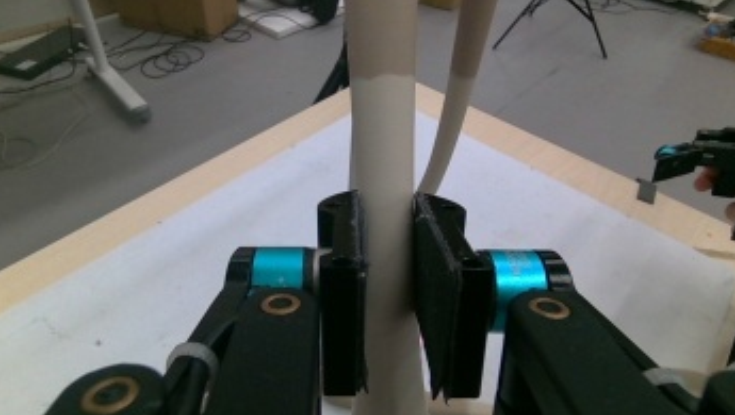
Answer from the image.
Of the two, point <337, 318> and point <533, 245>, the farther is point <533, 245>.
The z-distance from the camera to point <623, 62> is 2301 mm.
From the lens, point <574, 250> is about 525 mm away.
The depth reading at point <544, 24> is 2578 mm.
